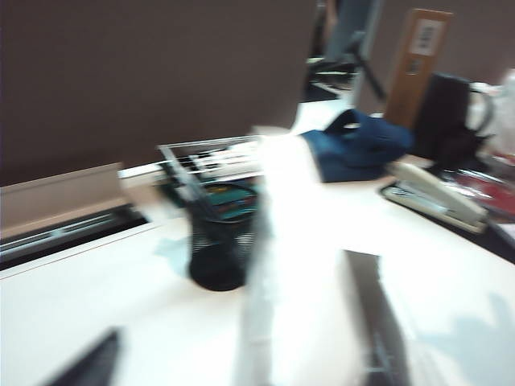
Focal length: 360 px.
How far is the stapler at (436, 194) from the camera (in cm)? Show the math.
Actual size ≈ 5.8 cm
Opposite edges: (429, 214), (442, 182)
Size in the image = √((442 - 429)² + (214 - 182)²) = 35 px
Depth = focal length · actual size / size in the image = 360 · 5.8 / 35 = 59.7 cm
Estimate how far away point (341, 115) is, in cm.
70.9
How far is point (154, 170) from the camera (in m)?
0.666
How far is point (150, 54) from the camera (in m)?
0.545
